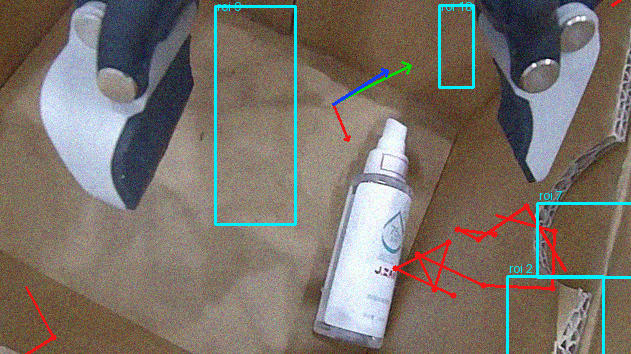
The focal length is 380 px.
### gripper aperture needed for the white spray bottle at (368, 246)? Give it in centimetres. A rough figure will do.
4 centimetres

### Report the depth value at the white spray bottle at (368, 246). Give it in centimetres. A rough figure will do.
21 centimetres

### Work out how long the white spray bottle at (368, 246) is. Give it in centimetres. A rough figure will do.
14 centimetres

